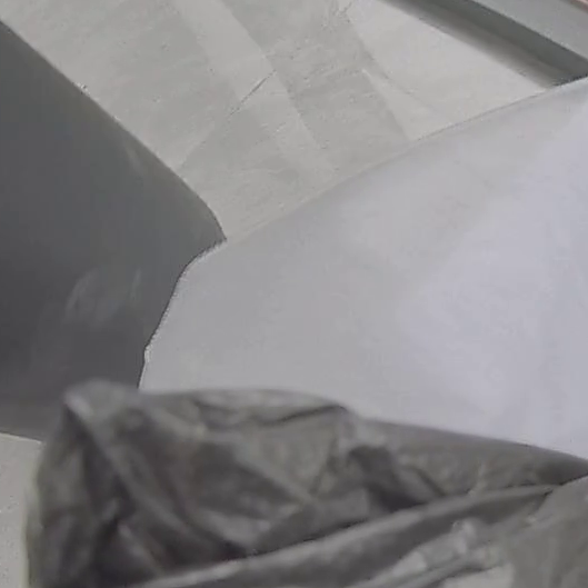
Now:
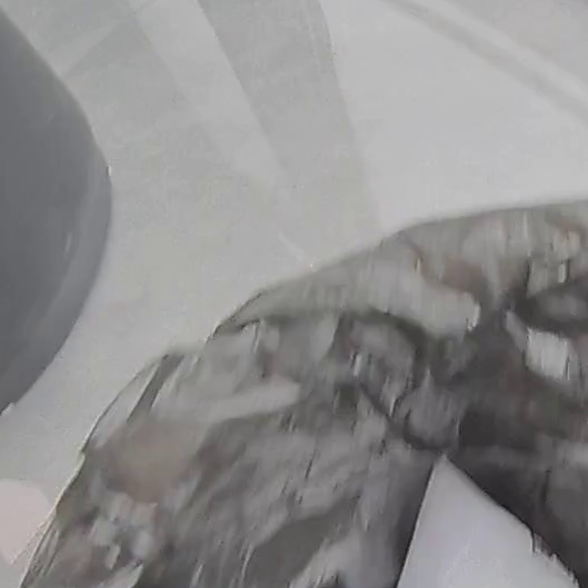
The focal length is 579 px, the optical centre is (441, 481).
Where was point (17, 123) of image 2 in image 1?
[185, 240]
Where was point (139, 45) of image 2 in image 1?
[240, 143]
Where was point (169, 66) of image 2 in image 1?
[267, 164]
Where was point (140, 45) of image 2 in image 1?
[241, 143]
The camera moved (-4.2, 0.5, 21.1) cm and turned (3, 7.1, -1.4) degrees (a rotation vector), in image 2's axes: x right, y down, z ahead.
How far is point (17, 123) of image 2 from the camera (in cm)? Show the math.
In image 1: (185, 240)
Lens distortion: too large to triangulate
Estimated depth: about 26.1 cm
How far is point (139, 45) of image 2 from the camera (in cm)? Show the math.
In image 1: (240, 143)
Lens distortion: too large to triangulate
Estimated depth: about 41.5 cm
